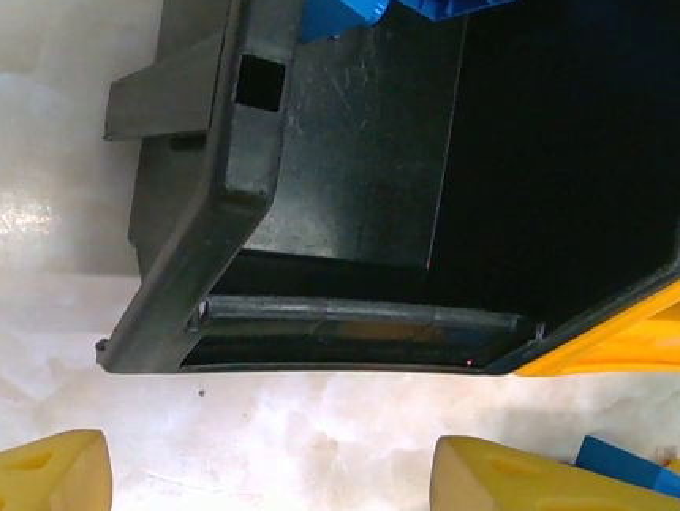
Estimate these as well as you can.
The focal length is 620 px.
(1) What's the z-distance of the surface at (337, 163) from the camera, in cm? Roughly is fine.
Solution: 18 cm
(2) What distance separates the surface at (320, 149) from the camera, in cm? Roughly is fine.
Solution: 18 cm
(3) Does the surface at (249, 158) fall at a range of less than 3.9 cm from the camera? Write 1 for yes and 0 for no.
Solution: 0
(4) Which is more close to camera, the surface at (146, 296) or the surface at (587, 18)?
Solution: The surface at (146, 296)
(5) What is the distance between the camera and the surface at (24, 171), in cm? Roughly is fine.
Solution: 14 cm
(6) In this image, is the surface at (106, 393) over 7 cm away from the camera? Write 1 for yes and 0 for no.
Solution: 1
